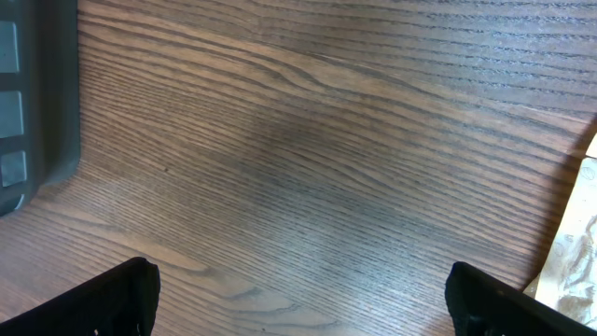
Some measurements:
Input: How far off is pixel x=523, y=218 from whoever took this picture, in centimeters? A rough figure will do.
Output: 16
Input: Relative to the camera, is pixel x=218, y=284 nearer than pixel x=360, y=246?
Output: no
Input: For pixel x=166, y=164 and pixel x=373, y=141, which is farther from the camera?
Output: pixel x=166, y=164
